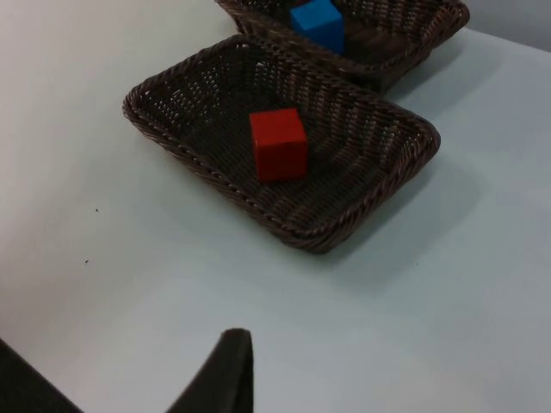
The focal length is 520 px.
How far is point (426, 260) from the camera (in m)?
0.471
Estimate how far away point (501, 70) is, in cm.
65.6
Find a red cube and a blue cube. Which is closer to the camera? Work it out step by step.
Red cube: at (280, 144), depth ≈ 49.3 cm
Blue cube: at (316, 19), depth ≈ 62.8 cm
Compare the depths: 49.3 < 62.8
Closer to the camera: red cube
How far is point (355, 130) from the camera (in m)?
0.547
